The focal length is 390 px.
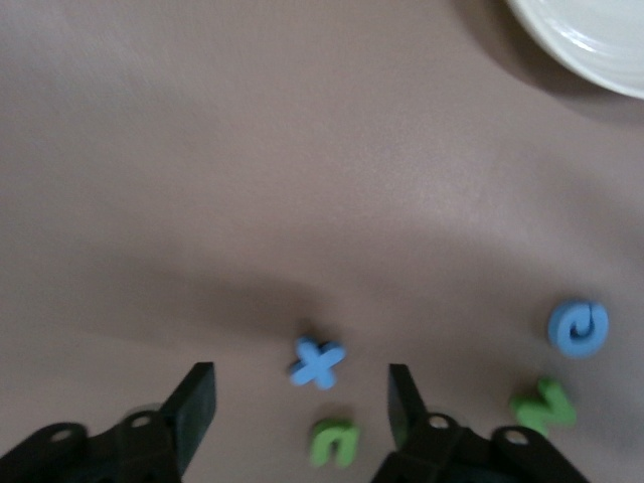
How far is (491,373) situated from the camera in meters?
0.226

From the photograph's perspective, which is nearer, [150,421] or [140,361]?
[150,421]

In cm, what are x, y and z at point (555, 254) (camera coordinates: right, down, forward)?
(12.7, 0.5, 21.4)

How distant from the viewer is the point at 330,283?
0.199 metres

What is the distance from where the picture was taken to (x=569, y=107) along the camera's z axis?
19.6 cm

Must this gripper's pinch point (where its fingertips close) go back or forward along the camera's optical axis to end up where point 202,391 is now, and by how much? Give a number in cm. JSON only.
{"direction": "back", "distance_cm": 2.4}

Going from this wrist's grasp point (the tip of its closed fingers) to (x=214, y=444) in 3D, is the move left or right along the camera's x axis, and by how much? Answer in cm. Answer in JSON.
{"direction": "left", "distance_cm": 5.0}

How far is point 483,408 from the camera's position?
23.0 centimetres

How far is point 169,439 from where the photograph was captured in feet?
0.335

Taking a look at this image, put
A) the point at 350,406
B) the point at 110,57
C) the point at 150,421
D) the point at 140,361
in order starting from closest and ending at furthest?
the point at 150,421
the point at 110,57
the point at 140,361
the point at 350,406

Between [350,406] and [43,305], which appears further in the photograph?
[350,406]

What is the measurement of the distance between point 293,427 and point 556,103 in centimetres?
21.9

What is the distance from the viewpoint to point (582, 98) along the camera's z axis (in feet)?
0.642

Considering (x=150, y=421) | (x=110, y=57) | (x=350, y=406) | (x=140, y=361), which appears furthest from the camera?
(x=350, y=406)

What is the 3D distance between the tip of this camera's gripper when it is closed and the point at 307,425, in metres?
0.064

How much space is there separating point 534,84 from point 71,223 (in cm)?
23.0

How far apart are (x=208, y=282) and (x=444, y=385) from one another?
14.4 cm

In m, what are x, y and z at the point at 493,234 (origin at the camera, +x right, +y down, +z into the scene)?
(0.089, -0.006, 0.206)

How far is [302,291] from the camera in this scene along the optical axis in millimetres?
198

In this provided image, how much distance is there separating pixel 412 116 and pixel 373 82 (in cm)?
2.4

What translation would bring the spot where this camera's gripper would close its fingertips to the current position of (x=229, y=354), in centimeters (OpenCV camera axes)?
(-3.9, -0.6, 3.6)

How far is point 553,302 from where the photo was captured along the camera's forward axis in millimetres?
220

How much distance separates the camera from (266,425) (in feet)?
0.696

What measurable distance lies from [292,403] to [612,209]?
0.671ft

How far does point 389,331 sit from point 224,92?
5.68 inches

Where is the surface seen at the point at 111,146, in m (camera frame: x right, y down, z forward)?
(-0.095, -0.044, 0.171)

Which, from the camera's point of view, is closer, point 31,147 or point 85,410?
point 31,147
